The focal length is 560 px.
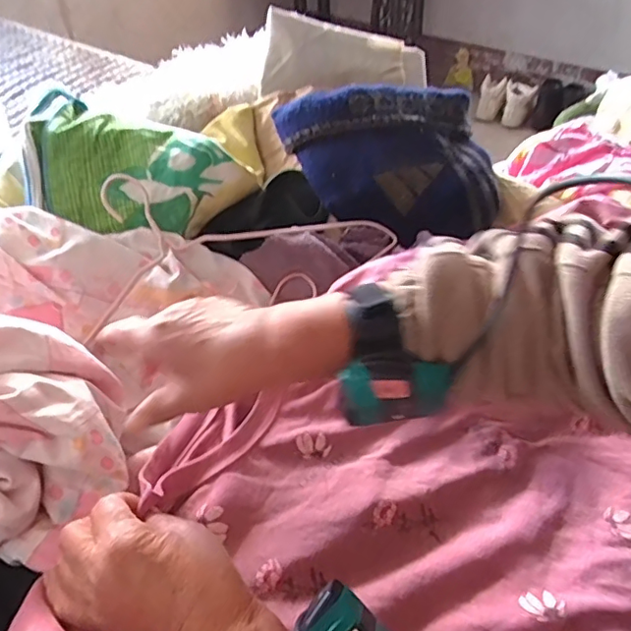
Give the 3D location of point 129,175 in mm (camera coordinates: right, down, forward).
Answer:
(-198, -149, 596)

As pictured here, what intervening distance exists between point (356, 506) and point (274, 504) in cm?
6.5

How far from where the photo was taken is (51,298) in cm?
53.8

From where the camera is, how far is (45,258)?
0.541m

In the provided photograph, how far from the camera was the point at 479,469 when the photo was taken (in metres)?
0.475

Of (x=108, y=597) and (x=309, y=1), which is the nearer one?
(x=108, y=597)

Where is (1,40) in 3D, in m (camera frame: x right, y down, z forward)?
(-0.689, -0.603, 1.231)

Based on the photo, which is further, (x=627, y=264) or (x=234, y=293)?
(x=234, y=293)

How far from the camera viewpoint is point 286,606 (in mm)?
396

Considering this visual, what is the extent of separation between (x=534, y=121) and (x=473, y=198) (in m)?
1.733

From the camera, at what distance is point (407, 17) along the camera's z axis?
2124 mm

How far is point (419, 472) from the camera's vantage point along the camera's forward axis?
1.553ft

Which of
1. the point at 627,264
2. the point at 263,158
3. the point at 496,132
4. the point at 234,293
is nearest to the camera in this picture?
the point at 627,264

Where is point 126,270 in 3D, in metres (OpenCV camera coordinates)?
(-0.190, -0.045, 0.564)

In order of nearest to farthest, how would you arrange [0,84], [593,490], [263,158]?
[593,490] → [263,158] → [0,84]

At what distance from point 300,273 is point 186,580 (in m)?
0.346

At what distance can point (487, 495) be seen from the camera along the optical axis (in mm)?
464

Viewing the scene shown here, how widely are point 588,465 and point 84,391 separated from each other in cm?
42.6

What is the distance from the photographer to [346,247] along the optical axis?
61.5 centimetres

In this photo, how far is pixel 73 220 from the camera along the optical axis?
582 mm

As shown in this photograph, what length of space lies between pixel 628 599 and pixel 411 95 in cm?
54.1

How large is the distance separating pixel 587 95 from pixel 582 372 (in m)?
1.937
